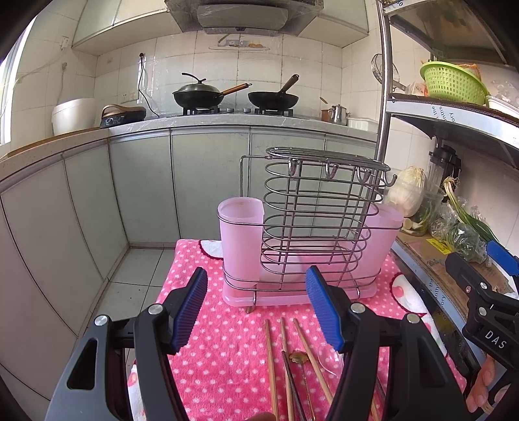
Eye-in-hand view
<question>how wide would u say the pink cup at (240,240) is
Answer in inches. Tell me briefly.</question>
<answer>In reality, the pink cup at (240,240) is 2.0 in wide.</answer>
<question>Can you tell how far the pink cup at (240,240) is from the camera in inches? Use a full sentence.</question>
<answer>The camera is separated from the pink cup at (240,240) by 9.8 in.</answer>
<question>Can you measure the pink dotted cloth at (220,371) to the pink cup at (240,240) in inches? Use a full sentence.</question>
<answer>The 3D distance between the pink dotted cloth at (220,371) and the pink cup at (240,240) comes to 7.1 in.</answer>
